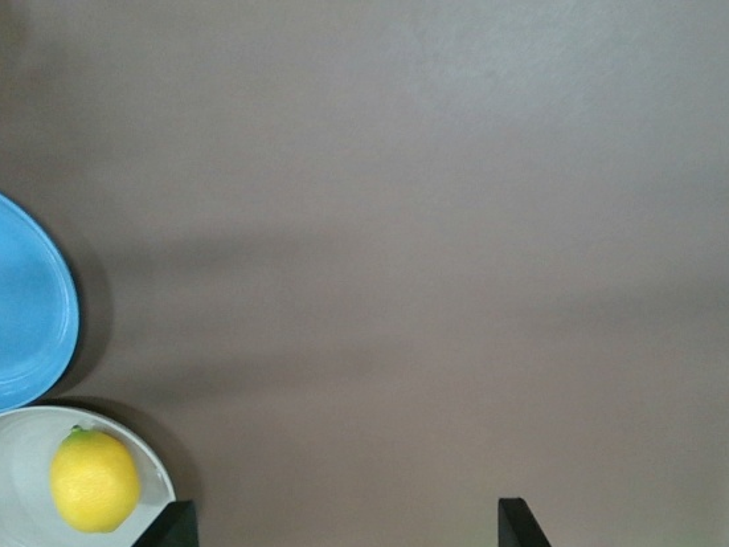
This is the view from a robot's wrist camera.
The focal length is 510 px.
Which side would I find the blue plate at column 16, row 294 on relative to my fingers, left or right? left
Determine the axial distance between the fingertips and the blue plate at column 16, row 294. Answer in centimeters. 25.9 cm
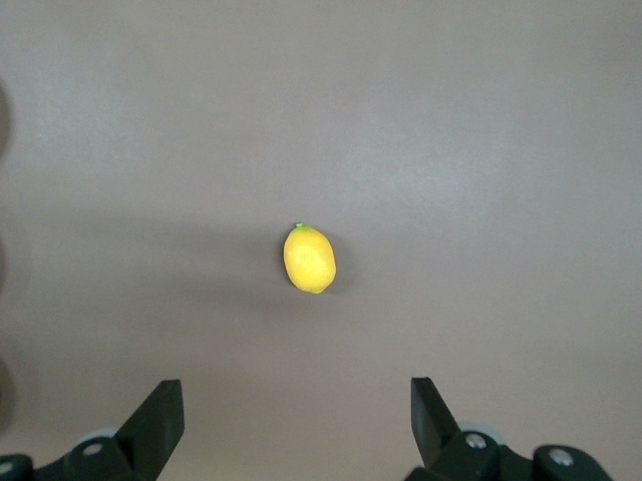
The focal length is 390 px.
Determine the axial distance between the fingertips and the lemon at column 308, row 256. Answer in centimeters. 30.7 cm
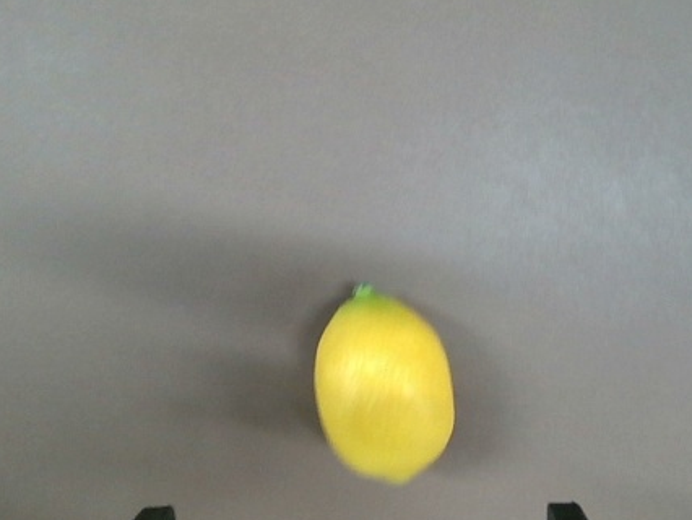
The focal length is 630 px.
Determine the axial distance between the fingertips and the lemon at column 385, row 398. Answer in centimeters. 10.2 cm
